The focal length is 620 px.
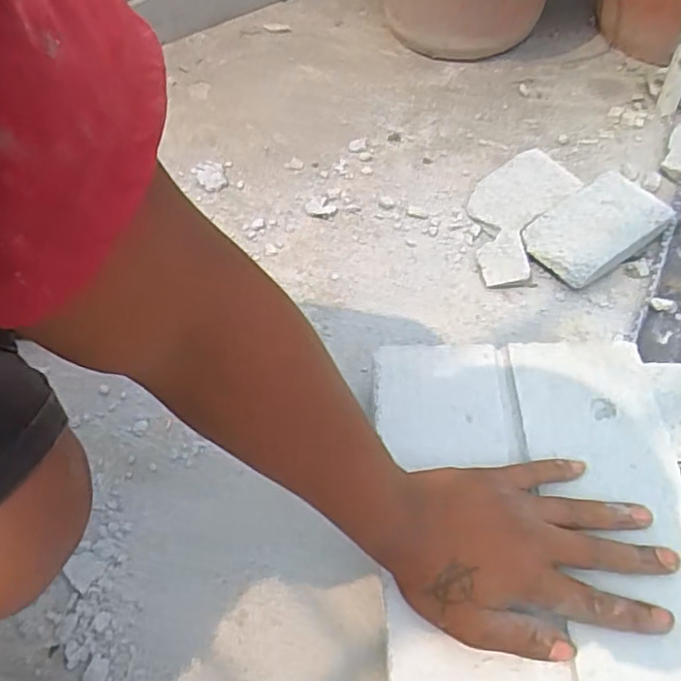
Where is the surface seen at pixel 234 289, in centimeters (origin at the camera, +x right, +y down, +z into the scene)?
(-4.3, -2.1, 24.7)

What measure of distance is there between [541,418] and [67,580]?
0.369 m

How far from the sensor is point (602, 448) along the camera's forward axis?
0.446m

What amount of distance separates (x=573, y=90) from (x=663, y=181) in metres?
0.175

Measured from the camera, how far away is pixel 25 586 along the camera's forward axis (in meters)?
0.262

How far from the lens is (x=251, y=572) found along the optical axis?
48.4 centimetres

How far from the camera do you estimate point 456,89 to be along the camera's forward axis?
2.515 feet

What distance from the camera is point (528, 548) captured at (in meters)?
0.377

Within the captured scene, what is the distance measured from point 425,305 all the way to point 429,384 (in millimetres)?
147

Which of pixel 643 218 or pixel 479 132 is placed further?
pixel 479 132

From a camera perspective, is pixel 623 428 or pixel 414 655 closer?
pixel 414 655

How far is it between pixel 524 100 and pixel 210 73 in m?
0.415

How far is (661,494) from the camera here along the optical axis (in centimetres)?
43.1

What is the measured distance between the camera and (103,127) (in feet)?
0.523

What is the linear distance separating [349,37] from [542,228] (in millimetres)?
438

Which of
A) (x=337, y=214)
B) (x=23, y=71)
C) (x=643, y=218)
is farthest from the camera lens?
(x=337, y=214)

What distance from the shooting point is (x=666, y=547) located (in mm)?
413

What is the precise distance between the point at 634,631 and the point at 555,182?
416mm

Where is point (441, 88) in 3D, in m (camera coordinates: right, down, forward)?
(0.128, -0.321, 0.768)

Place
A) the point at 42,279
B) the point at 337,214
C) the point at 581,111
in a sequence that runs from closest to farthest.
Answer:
the point at 42,279 < the point at 337,214 < the point at 581,111

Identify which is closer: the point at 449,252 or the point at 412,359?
the point at 412,359

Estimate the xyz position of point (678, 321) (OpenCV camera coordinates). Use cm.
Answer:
(29.9, -2.0, 57.4)

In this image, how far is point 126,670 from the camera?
450 mm
